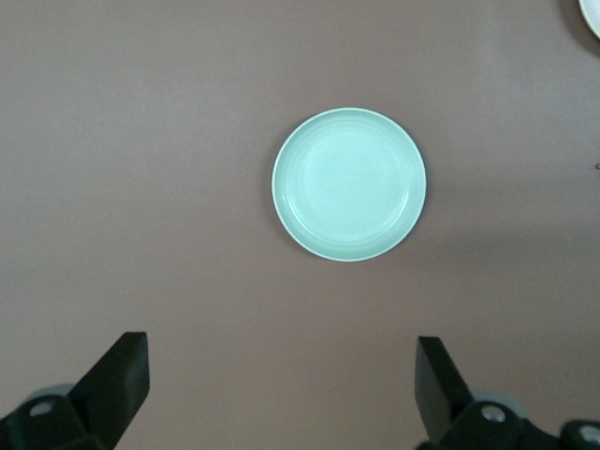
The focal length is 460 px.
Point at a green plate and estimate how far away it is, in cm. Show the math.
Location: (348, 182)
Opposite edges: (272, 185), (425, 185)
Apparent span = 425 - 272 = 153 px
True span ≈ 19.8 cm
Depth = focal length * true span / apparent span = 460 * 19.8 / 153 = 59.5 cm
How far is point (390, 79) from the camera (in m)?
0.605
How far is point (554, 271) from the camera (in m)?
0.628
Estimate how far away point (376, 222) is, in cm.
61.3
